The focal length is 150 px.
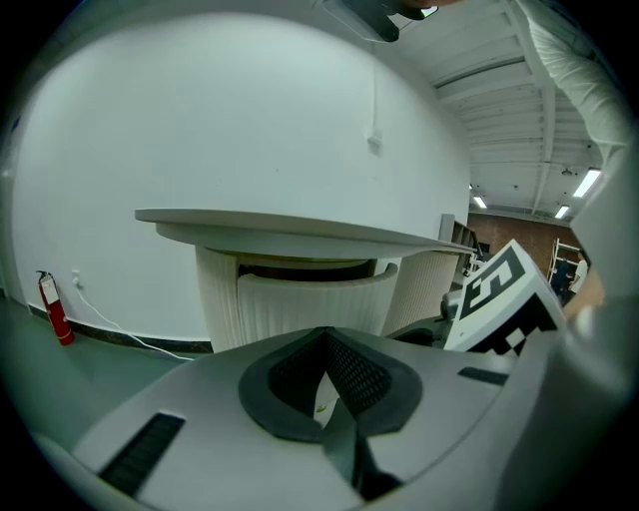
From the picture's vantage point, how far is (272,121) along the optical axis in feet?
1.763

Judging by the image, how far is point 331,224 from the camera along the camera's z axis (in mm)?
78

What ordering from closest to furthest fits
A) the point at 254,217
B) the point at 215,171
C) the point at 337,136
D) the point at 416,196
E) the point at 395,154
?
the point at 254,217, the point at 215,171, the point at 337,136, the point at 395,154, the point at 416,196

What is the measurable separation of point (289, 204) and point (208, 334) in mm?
808

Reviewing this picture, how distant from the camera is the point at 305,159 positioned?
64.2 cm

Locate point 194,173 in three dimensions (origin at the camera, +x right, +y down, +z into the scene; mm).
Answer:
(-522, -336, 471)

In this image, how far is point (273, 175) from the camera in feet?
1.990

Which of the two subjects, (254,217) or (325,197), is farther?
(325,197)

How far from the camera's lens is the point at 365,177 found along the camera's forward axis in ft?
2.595

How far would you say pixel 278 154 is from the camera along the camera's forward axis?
590 millimetres

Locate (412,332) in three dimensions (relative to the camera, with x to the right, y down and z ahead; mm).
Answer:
(106, 90, 145)

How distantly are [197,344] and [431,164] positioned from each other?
2122 mm

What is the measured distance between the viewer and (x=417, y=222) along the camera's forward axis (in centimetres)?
106.2

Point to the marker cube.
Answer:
[500, 299]

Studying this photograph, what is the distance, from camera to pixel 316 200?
2.329 ft

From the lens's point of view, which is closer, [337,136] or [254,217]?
[254,217]

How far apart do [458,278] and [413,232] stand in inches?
29.86

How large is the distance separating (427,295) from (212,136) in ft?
3.952
